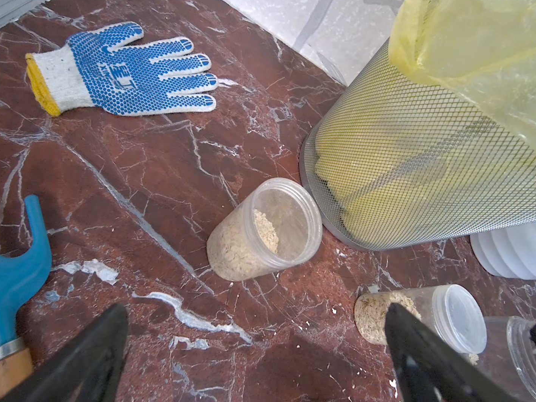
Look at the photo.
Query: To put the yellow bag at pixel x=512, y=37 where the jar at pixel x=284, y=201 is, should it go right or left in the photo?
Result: Left
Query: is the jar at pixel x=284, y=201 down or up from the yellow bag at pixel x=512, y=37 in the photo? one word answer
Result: Down
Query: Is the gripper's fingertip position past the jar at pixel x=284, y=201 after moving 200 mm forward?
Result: Yes
